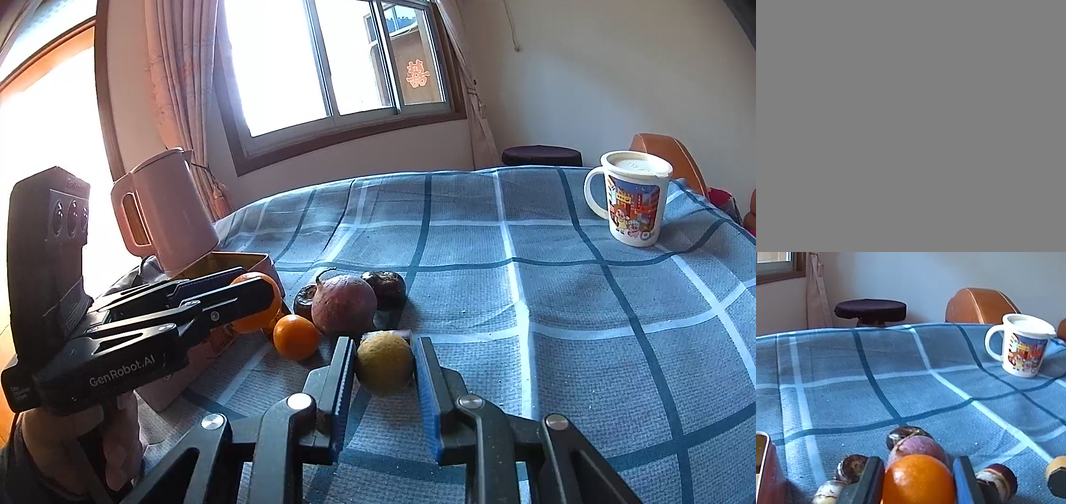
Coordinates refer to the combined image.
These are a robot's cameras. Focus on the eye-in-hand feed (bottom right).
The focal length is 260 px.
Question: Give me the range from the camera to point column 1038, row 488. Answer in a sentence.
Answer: It's roughly 0.19m from the lens.

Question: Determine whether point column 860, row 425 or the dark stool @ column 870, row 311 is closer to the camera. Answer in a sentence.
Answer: Point column 860, row 425 is nearer the lens.

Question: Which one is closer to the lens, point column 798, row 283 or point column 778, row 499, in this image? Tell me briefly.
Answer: Point column 778, row 499, by the look of it.

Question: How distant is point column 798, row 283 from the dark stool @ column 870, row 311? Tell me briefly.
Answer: Just about 0.72m.

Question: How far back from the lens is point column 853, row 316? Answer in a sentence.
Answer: It's about 1.99m away.

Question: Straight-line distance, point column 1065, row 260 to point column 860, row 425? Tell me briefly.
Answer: Close to 2.75m.

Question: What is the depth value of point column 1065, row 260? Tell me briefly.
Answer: About 2.10m from the camera.

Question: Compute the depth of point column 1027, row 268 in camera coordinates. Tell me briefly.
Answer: 2.19m from the camera.

